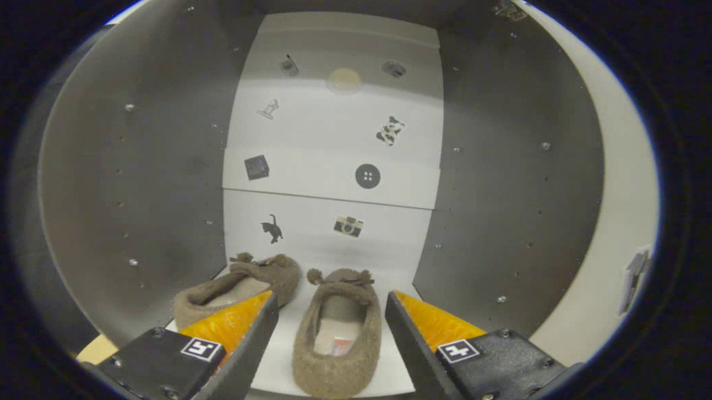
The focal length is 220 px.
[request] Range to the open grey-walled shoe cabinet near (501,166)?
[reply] 19.3 cm
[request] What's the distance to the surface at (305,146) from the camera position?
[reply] 31.2 cm
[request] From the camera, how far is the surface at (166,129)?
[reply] 15.4 cm
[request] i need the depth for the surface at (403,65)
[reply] 30.4 cm
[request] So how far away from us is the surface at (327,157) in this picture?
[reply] 31.8 cm
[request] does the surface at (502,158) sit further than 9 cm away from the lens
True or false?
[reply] True
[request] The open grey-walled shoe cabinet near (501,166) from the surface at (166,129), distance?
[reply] 36.0 cm
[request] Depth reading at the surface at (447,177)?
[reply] 31.2 cm
